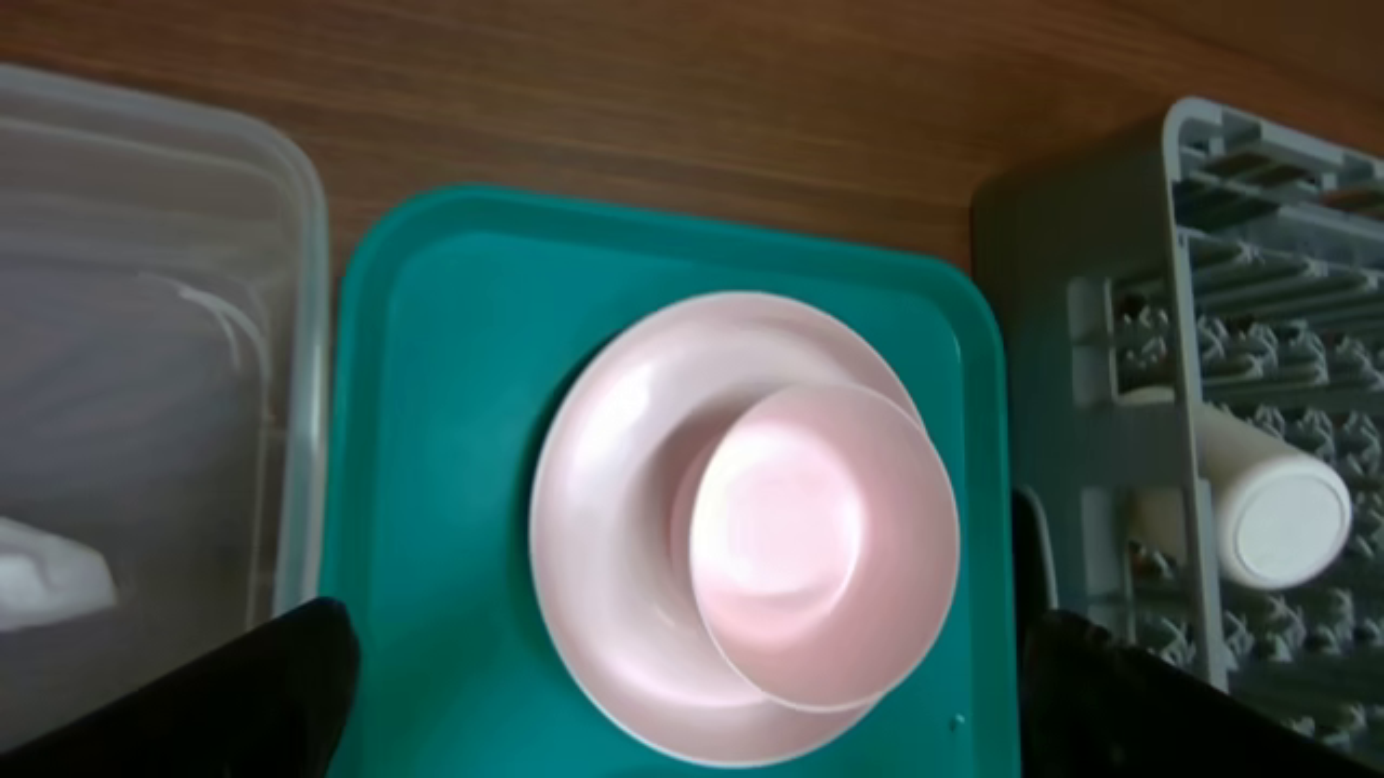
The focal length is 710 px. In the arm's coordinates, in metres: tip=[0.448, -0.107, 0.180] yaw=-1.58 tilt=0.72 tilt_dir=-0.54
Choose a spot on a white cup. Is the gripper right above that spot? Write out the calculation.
White cup: pixel (1281, 495)
Spot straight below the gripper: (493, 548)
Gap right in the image ≈ 0.280 m
Gap up in the image ≈ 0.022 m
Image right, in the arm's axes = (cos(yaw), sin(yaw)) = (cos(-1.58), sin(-1.58)) = (-0.009, -1.000)
Image up, in the arm's axes = (-sin(yaw), cos(yaw)) = (1.000, -0.009)
Move = gap right × image right + gap up × image up = 0.280 × (-0.009, -1.000) + 0.022 × (1.000, -0.009) = (0.019, -0.280) m
New position = tip + move = (0.448, -0.107) + (0.019, -0.280) = (0.467, -0.387) m
Distance to move = √(0.019² + (-0.280)²) = 0.281 m
Lined up (within 0.02 m)? 0.281 ≥ 0.02, so no
